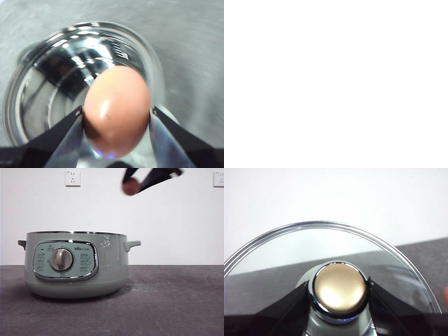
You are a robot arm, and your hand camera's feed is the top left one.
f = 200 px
What's the grasp width for the egg at 116,110 in mm?
40 millimeters
In this picture, how far from the camera is the egg at 116,110 in mm?
106 millimeters
